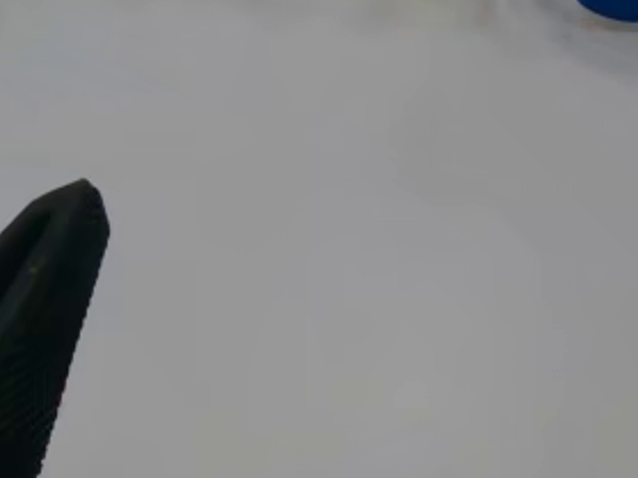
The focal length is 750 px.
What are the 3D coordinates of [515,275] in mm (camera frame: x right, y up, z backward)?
(84, -16, -316)

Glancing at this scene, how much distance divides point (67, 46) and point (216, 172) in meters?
0.146

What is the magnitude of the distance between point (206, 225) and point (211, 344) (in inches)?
2.59

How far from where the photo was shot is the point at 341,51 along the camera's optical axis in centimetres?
45.2

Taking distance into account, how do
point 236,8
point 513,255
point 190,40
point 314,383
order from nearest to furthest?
point 314,383
point 513,255
point 190,40
point 236,8

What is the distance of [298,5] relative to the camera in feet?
1.617

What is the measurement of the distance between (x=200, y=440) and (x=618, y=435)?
0.480 feet

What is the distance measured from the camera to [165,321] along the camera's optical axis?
0.282m

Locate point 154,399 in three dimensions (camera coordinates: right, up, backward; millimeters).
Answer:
(-56, -55, -256)

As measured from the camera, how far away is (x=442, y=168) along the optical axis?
0.370 meters

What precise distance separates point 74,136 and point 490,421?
0.779 feet

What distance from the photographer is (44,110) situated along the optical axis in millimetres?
380

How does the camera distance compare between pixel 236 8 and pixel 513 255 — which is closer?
pixel 513 255

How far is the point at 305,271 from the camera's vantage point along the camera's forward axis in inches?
12.13

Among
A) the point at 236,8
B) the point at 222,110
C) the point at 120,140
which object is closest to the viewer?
the point at 120,140

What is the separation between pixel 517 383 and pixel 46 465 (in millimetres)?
165

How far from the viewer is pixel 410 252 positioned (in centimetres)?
32.2

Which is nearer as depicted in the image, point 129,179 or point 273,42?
point 129,179

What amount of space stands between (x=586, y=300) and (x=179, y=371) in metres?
0.169

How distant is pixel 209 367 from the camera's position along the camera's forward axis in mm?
268

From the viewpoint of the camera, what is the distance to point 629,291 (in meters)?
0.314

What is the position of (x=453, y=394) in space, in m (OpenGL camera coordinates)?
(0.049, -0.056, -0.268)
